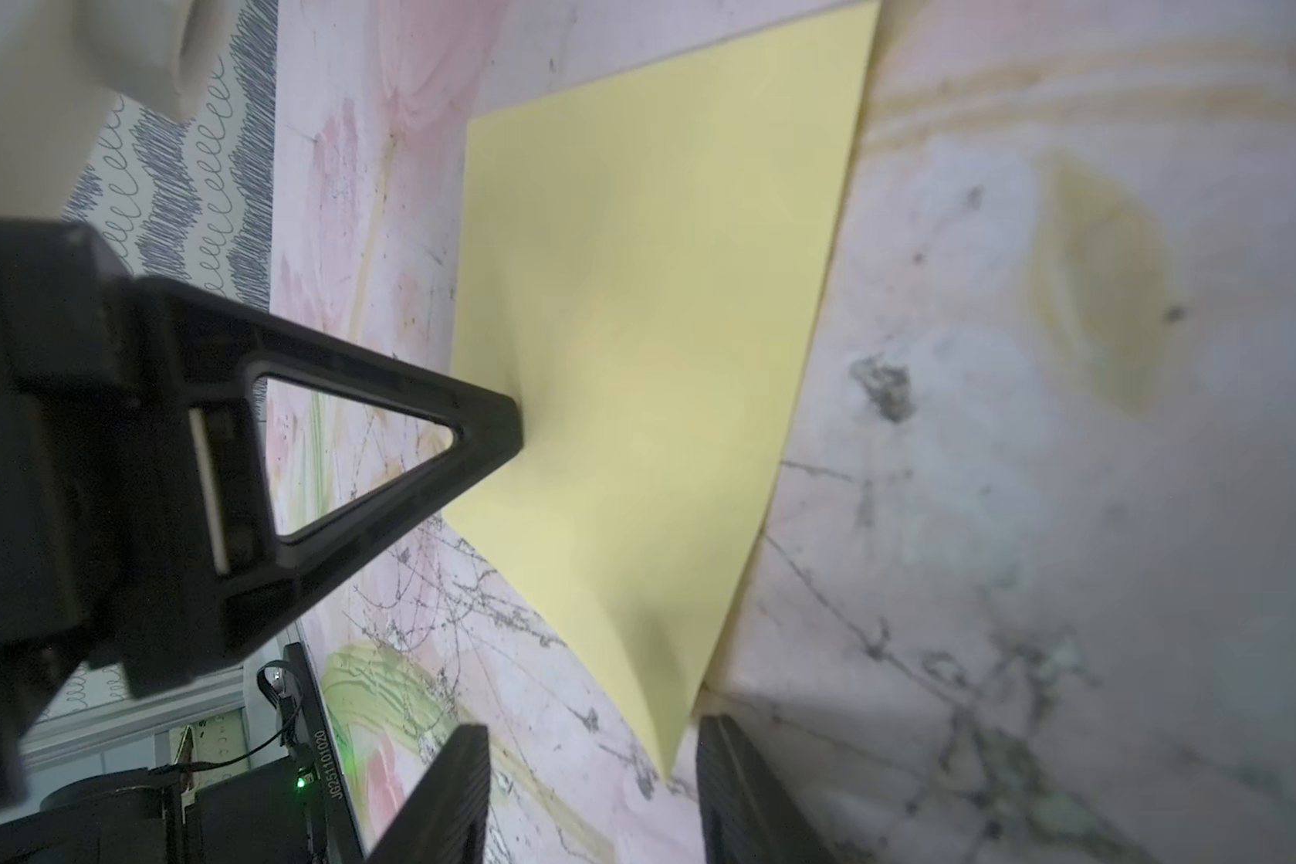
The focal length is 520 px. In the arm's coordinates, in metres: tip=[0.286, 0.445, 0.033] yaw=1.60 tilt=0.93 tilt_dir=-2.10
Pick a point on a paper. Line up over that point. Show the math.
Paper: pixel (654, 188)
Where the gripper would land: (664, 711)
Gap right in the image: about 0.001 m
Gap up in the image: about 0.099 m
Image right, in the arm's axes = (cos(yaw), sin(yaw)) = (cos(1.60), sin(1.60)) = (-0.029, 1.000)
Image up, in the arm's axes = (-sin(yaw), cos(yaw)) = (-1.000, -0.029)
Move = gap right * image right + gap up * image up = 0.001 * (-0.029, 1.000) + 0.099 * (-1.000, -0.029) = (-0.099, -0.002) m
Target = tip + move = (0.286, 0.445) + (-0.099, -0.002) = (0.187, 0.443) m
Length of the move = sqrt((-0.099)^2 + (-0.002)^2) = 0.099 m
Lined up before the move (within 0.02 m)? 0.099 >= 0.02, so no
